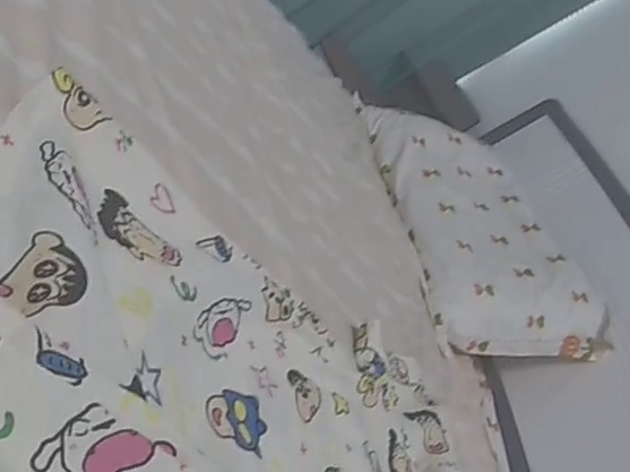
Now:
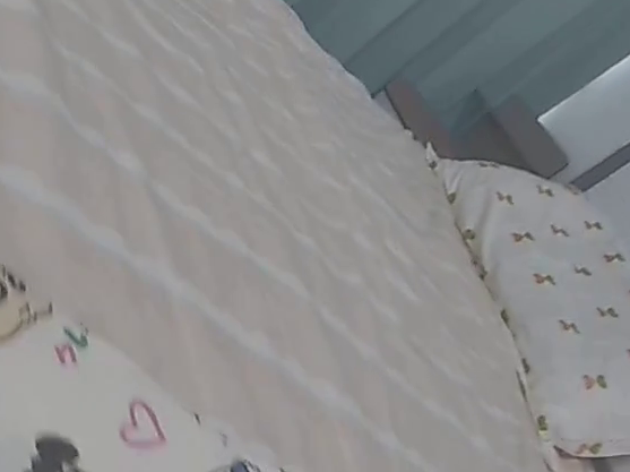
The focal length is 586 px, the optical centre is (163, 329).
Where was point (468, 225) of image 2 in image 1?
[385, 162]
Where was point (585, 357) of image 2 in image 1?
[477, 270]
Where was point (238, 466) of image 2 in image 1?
[219, 240]
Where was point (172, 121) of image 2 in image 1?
[161, 32]
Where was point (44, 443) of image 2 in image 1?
[109, 193]
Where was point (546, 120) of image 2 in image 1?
[464, 82]
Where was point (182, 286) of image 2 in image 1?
[176, 135]
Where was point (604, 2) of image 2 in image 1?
out of view
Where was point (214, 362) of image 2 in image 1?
[198, 184]
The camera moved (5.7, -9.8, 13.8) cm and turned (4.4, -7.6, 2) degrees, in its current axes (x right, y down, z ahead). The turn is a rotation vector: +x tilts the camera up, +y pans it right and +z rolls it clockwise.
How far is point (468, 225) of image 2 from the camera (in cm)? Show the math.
In image 1: (385, 162)
Lens distortion: too large to triangulate
Depth by eye ≈ 99.6 cm
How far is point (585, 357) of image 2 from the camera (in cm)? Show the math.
In image 1: (477, 270)
Lens distortion: too large to triangulate
Depth by eye ≈ 75.9 cm
